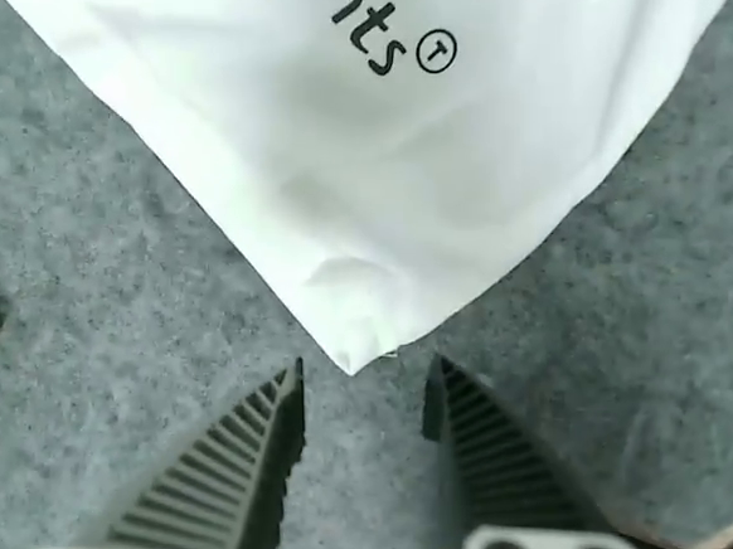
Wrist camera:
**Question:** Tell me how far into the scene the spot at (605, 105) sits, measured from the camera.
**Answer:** 150 mm

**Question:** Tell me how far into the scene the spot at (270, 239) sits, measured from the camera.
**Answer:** 160 mm

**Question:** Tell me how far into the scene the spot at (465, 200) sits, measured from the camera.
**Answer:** 157 mm

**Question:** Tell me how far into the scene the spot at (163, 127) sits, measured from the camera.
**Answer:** 151 mm

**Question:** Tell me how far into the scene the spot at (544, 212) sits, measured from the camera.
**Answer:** 159 mm

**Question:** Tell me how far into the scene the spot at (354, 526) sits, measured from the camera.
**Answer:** 185 mm

